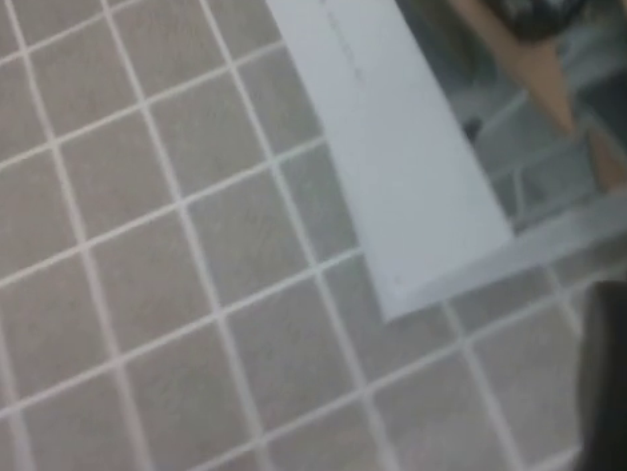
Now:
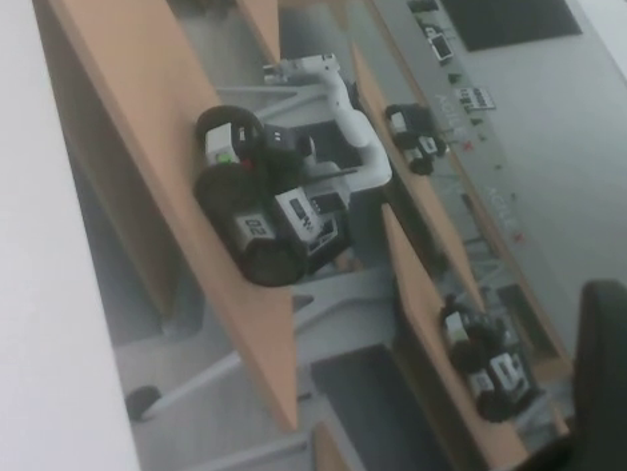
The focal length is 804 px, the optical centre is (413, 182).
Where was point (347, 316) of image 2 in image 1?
[596, 53]
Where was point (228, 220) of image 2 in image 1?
[498, 0]
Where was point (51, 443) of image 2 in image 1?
[424, 161]
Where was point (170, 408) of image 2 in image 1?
[490, 131]
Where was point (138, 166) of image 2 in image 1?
out of view
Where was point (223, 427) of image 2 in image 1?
[526, 138]
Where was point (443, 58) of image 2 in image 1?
out of view
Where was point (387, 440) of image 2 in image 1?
out of view
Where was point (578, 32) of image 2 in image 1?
out of view
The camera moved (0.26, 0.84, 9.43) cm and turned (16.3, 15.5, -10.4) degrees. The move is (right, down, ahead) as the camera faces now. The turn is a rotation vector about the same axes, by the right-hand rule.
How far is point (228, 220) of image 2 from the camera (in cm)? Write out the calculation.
In image 1: (498, 0)
Lens distortion: small
With the camera's turn undone = (498, 0) rotated by (-16.3, -15.5, 10.4) degrees = (290, 230)
Disparity in x = 290 - 228 = 62 px
Pixels from centre = 290 - 413 = -123 px
Depth = (focal length * move right - pixels from centre * move ahead) / disparity = (804 * 0.26 - (-123) * 9.43) / 62 = (209.04 - (-1159.89)) / 62 = 1368.93 / 62 = 22.1 cm
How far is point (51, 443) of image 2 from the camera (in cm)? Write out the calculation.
In image 1: (424, 161)
Lens distortion: small
With the camera's turn undone = (424, 161) rotated by (-16.3, -15.5, 10.4) degrees = (180, 380)
Disparity in x = 180 - 51 = 129 px
Pixels from centre = 180 - 413 = -233 px
Depth = (focal length * move right - pixels from centre * move ahead) / disparity = (804 * 0.26 - (-233) * 9.43) / 129 = (209.04 - (-2197.19)) / 129 = 2406.23 / 129 = 18.7 cm
